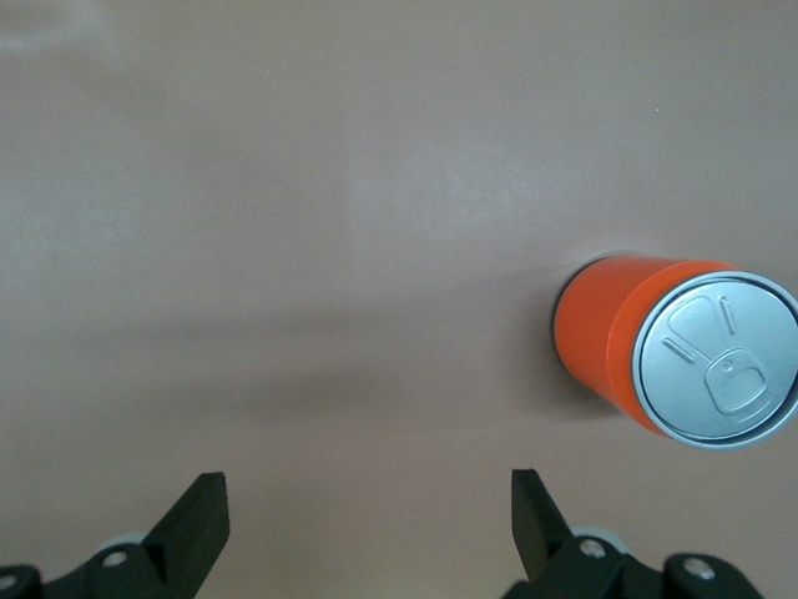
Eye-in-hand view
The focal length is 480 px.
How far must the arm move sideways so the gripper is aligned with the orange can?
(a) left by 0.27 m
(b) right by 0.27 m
b
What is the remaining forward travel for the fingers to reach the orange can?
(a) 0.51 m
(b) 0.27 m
b
